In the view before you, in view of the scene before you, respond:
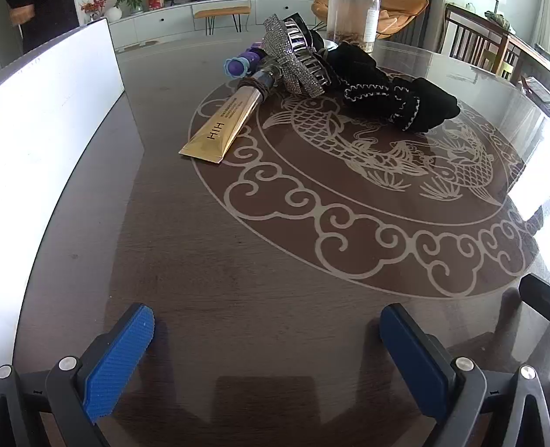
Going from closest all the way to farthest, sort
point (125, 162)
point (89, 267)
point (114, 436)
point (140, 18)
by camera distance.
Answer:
point (114, 436) < point (89, 267) < point (125, 162) < point (140, 18)

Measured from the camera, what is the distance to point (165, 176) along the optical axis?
6.75 inches

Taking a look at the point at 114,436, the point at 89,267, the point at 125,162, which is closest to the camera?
the point at 114,436

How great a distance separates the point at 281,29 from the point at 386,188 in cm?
17.3

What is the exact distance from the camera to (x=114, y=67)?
235 mm

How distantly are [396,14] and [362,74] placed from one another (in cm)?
205.9

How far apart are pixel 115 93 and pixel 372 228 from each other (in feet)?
0.967

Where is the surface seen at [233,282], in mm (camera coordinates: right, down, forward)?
(-20, 28, 127)

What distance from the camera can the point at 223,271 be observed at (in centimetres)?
13.1

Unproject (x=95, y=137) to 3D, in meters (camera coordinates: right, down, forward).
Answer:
(-0.168, -0.083, 0.209)

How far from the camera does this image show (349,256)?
0.138 m

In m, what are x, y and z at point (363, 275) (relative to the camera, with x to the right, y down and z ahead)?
(0.045, 0.026, 0.131)

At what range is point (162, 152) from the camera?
0.187 meters

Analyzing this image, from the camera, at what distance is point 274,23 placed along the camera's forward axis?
20.6 centimetres

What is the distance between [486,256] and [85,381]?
208 mm

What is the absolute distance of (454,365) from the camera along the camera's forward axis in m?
0.065

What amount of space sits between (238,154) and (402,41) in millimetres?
2892

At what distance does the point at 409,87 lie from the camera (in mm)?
196

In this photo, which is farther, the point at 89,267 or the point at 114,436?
the point at 89,267

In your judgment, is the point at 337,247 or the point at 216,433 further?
the point at 337,247

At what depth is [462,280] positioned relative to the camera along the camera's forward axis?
0.416ft

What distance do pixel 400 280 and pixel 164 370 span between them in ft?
0.401
